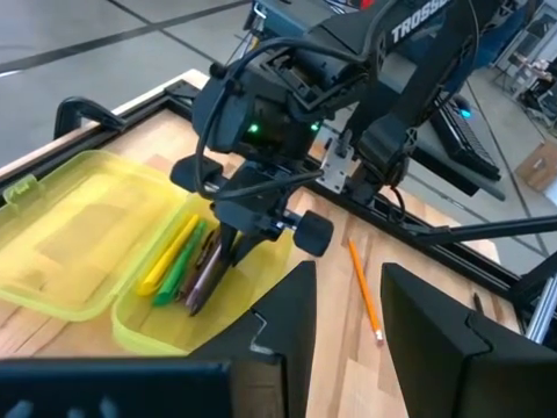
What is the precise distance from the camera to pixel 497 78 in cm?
555.4

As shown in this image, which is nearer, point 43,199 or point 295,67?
point 295,67

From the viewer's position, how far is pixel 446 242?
63.7 cm

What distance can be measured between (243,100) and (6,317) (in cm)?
27.1

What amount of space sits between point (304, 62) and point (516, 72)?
6.30 m

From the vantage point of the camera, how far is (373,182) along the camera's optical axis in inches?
24.98

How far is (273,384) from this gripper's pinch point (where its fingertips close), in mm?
63

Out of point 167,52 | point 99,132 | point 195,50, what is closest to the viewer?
point 99,132

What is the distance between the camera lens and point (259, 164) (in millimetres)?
371

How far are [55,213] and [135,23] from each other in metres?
2.79

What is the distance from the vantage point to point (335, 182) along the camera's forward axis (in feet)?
2.16

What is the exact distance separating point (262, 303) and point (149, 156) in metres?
0.51

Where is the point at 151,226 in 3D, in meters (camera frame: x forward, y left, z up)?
(0.465, 0.150, -0.022)

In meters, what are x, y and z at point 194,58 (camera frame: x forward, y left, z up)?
(2.753, 0.592, 1.073)

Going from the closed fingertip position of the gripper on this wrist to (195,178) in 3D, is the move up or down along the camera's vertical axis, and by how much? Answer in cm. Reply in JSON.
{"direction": "up", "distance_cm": 4.9}

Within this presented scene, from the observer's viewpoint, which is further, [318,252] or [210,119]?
[318,252]

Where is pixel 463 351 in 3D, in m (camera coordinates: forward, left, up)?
(0.057, -0.029, -0.023)

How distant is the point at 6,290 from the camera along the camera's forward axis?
351 millimetres

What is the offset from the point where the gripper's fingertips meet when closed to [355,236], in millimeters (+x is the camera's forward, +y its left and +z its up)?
(507, -108, -25)

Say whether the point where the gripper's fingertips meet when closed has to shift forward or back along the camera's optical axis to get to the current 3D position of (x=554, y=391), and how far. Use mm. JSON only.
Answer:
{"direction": "back", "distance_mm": 71}

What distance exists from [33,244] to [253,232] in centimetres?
22.0

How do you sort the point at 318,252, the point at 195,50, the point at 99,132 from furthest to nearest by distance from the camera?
the point at 195,50
the point at 99,132
the point at 318,252

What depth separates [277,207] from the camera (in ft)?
1.22

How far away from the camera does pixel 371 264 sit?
58.0 centimetres

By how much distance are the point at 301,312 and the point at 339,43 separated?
323 mm

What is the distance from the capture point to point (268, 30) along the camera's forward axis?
923mm

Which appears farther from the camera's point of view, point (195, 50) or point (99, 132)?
point (195, 50)
